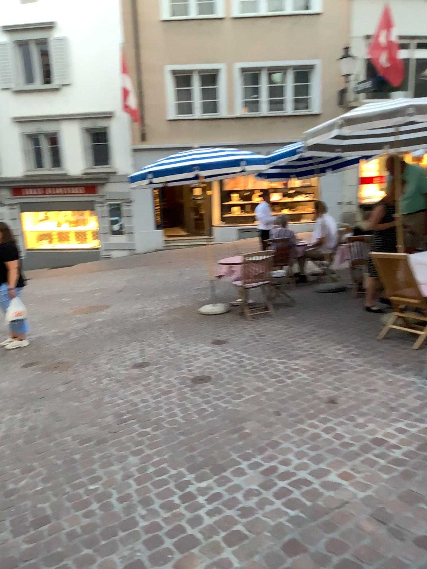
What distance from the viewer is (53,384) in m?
4.49

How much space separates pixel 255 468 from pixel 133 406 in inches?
54.8

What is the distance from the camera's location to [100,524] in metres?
2.33

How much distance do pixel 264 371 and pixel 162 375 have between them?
95 centimetres

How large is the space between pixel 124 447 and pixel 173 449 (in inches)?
13.6

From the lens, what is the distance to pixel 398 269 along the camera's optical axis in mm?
4574

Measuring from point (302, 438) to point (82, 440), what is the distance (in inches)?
59.0

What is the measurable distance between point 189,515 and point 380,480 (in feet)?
3.21

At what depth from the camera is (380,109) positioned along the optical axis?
14.0ft

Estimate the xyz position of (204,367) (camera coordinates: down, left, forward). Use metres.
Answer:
(0.84, 0.08, 4.51)

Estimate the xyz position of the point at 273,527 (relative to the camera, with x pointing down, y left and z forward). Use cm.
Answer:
(113, -28, 216)

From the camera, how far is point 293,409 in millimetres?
3381

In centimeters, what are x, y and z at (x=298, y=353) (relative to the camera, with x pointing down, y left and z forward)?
(73, -83, 460)

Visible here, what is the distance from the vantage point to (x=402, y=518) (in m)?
2.12

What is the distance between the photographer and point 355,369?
13.3 feet

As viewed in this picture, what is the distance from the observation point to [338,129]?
4.56 meters

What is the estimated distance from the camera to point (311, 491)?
7.81 feet
